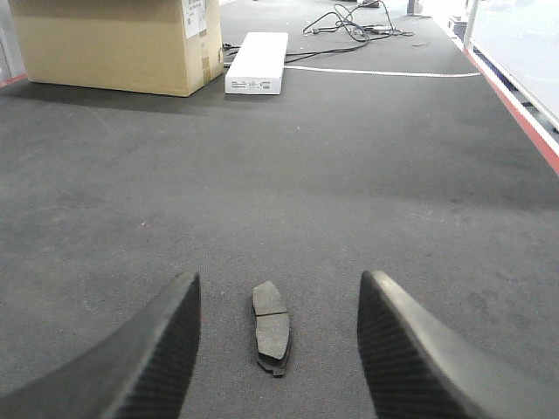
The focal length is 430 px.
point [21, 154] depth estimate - 30 inches.
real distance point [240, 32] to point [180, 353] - 74 inches.
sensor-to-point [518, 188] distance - 26 inches.
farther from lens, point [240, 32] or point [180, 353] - Point [240, 32].
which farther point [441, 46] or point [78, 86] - Point [441, 46].
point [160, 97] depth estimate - 41 inches.
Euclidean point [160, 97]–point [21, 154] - 15 inches.
